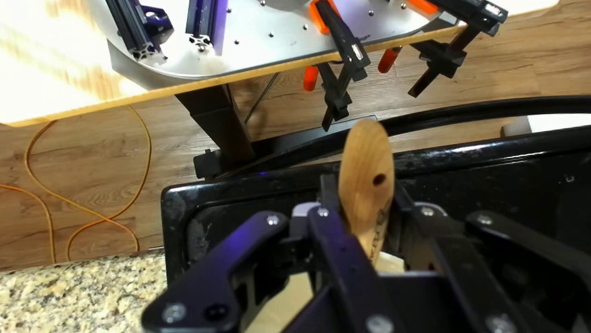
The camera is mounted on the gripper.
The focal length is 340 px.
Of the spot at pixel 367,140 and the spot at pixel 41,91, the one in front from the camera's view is the spot at pixel 367,140.
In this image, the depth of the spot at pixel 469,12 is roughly 38 cm.
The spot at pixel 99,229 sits 120 cm from the camera.
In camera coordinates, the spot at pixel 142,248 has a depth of 119 cm.
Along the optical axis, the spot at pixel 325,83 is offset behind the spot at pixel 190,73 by 10 cm.
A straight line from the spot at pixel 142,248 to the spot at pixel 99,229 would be 17 cm long.
